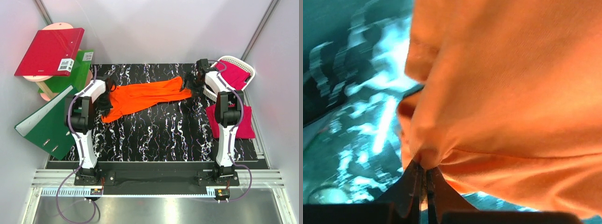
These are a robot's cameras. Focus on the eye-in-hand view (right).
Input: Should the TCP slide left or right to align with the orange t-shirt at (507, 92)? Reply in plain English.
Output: Compared with the jaws, the orange t-shirt at (507, 92) is off to the right.
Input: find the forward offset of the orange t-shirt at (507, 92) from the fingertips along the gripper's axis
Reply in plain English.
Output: Moving straight along its axis, the tool tip reaches the level of the orange t-shirt at (507, 92) after 1.0 cm.
